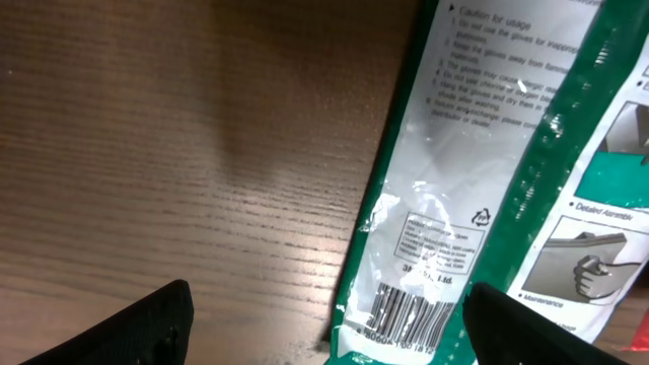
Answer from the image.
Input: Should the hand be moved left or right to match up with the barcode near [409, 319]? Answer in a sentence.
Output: The lateral correction needed for the barcode near [409, 319] is to the right.
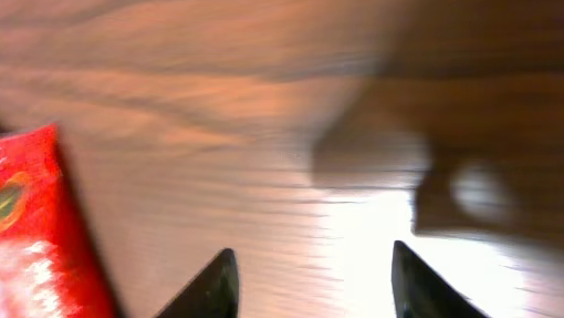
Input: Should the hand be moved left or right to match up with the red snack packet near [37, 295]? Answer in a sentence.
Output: The lateral correction needed for the red snack packet near [37, 295] is to the left.
